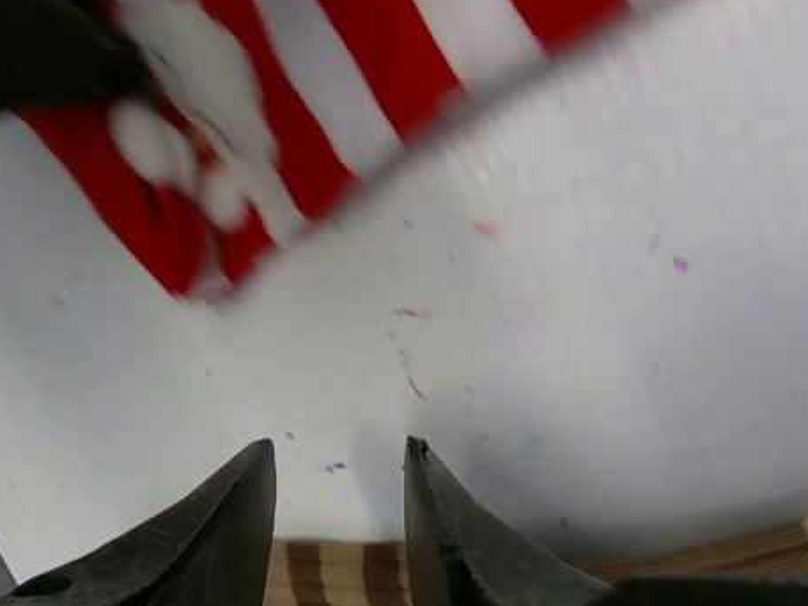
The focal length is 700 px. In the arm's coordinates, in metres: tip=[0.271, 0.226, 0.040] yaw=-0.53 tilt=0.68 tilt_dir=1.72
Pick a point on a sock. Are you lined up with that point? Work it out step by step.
Sock: at (302, 64)
Going straight down, the gripper lands at: (405, 401)
Offset right in the picture ~ -0.022 m
Offset up in the picture ~ 0.079 m
Picture right, in the arm's axes = (cos(yaw), sin(yaw)) = (cos(-0.53), sin(-0.53)) = (0.863, -0.506)
Picture up, in the arm's axes = (-sin(yaw), cos(yaw)) = (0.506, 0.863)
Move = offset right * picture right + offset up * picture up = -0.022 * (0.863, -0.506) + 0.079 * (0.506, 0.863) = (0.021, 0.079) m
Goal = tip + move = (0.271, 0.226) + (0.021, 0.079) = (0.292, 0.305) m
Length of the move = sqrt(0.021**2 + 0.079**2) = 0.082 m
Lined up (within 0.02 m)? 0.082 >= 0.02, so no
